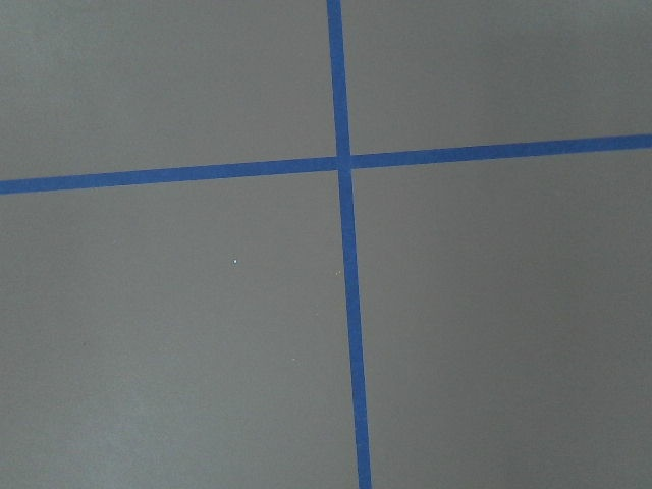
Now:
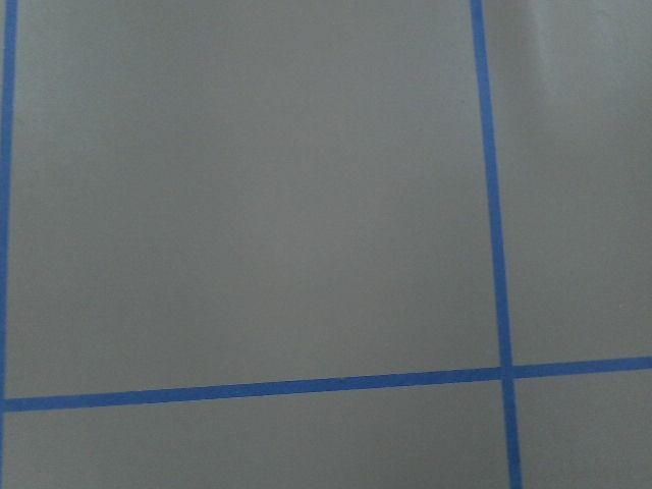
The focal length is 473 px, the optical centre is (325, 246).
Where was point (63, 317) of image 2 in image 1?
[461, 70]
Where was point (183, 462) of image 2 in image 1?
[589, 217]
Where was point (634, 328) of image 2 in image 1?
out of view
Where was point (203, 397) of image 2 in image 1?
[609, 152]
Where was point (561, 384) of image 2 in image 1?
out of view
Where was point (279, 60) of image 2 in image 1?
out of view
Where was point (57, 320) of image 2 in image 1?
[455, 74]
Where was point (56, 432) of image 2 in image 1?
[460, 190]
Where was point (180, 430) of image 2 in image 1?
[586, 185]
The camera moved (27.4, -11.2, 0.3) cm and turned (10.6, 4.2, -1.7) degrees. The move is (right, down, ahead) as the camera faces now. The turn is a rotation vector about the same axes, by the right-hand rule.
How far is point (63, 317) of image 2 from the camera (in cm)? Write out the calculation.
Same point in image 1: (461, 70)
Lens distortion: small
Corrected for the turn = (461, 70) rotated by (-10.6, -4.2, 1.7) degrees = (422, 170)
Disparity in x = 422 - 63 = 359 px
Pixels from centre = 422 - 325 = 97 px
Depth = (focal length × move right - pixels from centre × move ahead) / disparity = (473 × 27.4 - 97 × 0.3) / 359 = (12960.2 - 29.1) / 359 = 12931.1 / 359 = 36.0 cm
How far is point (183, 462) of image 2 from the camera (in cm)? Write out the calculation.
Same point in image 1: (589, 217)
Lens distortion: small
Corrected for the turn = (589, 217) rotated by (-10.6, -4.2, 1.7) degrees = (546, 311)
Disparity in x = 546 - 183 = 363 px
Pixels from centre = 546 - 325 = 221 px
Depth = (focal length × move right - pixels from centre × move ahead) / disparity = (473 × 27.4 - 221 × 0.3) / 363 = (12960.2 - 66.3) / 363 = 12893.9 / 363 = 35.5 cm
